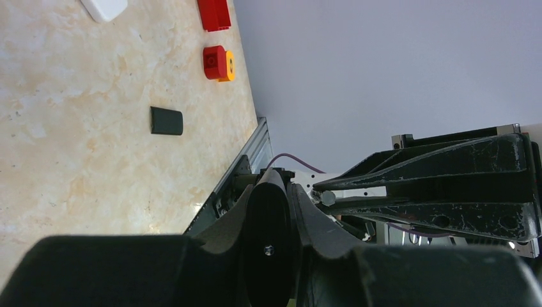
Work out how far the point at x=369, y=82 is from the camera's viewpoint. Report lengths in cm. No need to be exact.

76

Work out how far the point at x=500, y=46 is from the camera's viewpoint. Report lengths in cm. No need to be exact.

65

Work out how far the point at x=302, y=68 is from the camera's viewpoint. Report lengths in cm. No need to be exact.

78

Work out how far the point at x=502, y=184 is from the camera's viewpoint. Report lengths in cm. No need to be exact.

17

